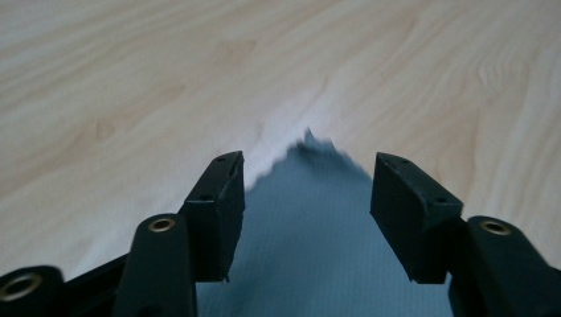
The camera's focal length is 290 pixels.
farther target (pixel (180, 103), pixel (424, 271)): Pixel (180, 103)
pixel (393, 151) → pixel (216, 111) length: 12.1 cm
farther from camera (pixel (340, 231) vs pixel (393, 151)): Pixel (393, 151)
far object pixel (216, 111) vs pixel (171, 189): Pixel (216, 111)
pixel (250, 209) distance to camera: 16.4 cm
Distance (pixel (171, 189), pixel (340, 231)): 10.0 cm
